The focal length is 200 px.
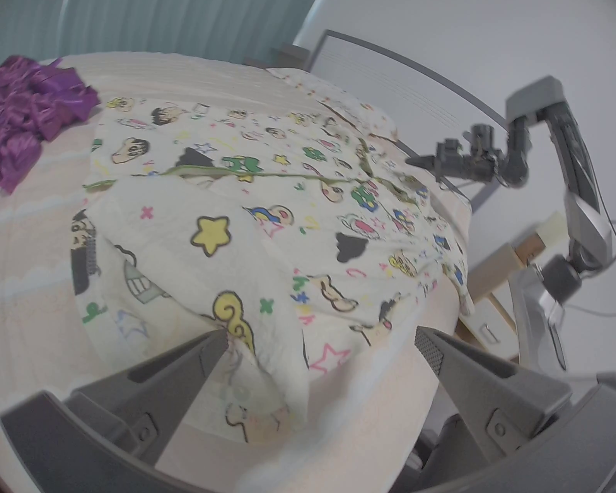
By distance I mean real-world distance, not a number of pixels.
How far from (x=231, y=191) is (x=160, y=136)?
0.118m

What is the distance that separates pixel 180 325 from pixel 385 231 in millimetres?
250

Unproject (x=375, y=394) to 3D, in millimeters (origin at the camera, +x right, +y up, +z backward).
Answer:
(45, -103, -117)

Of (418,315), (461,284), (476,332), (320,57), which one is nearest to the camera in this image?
(418,315)

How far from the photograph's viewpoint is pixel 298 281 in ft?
0.495

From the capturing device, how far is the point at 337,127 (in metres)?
0.440

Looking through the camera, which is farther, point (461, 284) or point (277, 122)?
point (277, 122)

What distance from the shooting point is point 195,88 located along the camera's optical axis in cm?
33.4

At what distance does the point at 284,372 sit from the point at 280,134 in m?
0.358

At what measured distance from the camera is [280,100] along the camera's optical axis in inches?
21.22

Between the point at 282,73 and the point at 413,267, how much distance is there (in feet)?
3.814

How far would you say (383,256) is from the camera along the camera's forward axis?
0.217m

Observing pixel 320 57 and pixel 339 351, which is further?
pixel 320 57

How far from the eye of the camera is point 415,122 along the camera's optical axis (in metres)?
0.848

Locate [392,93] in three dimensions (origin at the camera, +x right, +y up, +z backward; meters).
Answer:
(0.460, 0.842, -0.866)

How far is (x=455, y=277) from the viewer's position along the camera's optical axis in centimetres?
25.7

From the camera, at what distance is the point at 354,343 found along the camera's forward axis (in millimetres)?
136

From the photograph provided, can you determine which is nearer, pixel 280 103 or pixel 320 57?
pixel 280 103

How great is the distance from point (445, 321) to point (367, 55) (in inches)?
55.56

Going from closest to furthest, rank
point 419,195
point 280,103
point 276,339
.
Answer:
point 276,339 → point 419,195 → point 280,103

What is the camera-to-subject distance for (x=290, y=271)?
154 millimetres

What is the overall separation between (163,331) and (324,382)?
98 millimetres

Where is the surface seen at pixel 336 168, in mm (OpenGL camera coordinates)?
(47, 131, -318)
